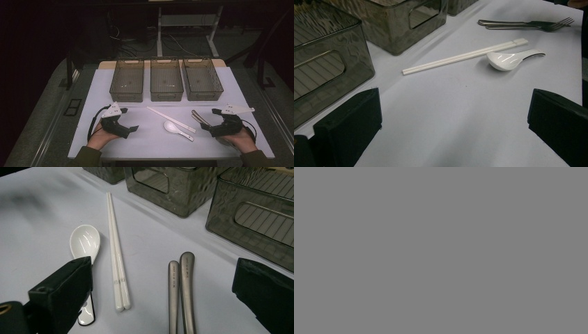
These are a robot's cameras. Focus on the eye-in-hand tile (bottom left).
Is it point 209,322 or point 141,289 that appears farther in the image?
point 141,289

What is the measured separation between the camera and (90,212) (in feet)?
0.92

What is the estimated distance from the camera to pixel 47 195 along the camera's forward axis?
0.34 meters

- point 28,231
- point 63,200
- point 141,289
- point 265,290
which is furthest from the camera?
point 63,200

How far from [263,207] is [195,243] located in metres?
0.08

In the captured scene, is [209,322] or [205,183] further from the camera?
[205,183]

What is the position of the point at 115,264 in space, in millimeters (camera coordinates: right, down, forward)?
(-41, 19, 198)

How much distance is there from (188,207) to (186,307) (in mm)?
147

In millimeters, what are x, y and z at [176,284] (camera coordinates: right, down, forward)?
(34, 38, 172)

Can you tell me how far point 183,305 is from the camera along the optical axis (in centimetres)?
15.5

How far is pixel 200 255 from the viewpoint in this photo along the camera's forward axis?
0.641 feet

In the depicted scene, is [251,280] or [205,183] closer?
[251,280]

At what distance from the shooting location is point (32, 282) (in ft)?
0.64

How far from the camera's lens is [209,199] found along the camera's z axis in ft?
0.89

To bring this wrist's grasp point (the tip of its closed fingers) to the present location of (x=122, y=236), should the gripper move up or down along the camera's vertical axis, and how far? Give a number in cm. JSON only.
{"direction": "up", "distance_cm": 2.8}

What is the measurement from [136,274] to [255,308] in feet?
0.43

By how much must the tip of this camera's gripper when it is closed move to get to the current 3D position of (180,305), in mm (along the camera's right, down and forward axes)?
(27, 52, 46)

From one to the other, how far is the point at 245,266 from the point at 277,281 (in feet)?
0.05

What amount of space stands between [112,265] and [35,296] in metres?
0.14

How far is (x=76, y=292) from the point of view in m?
0.07

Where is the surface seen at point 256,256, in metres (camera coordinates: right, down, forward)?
(0.136, 0.007, 0.186)

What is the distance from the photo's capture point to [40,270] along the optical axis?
0.20 m

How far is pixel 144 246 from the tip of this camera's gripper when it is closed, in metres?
0.10

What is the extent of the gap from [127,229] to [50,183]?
28.7 cm

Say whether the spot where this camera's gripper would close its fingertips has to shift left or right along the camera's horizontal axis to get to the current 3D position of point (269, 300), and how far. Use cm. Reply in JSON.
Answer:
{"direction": "right", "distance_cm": 4.5}

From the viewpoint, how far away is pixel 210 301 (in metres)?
0.16

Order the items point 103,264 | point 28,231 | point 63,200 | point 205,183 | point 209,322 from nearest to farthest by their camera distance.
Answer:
point 209,322
point 103,264
point 205,183
point 28,231
point 63,200
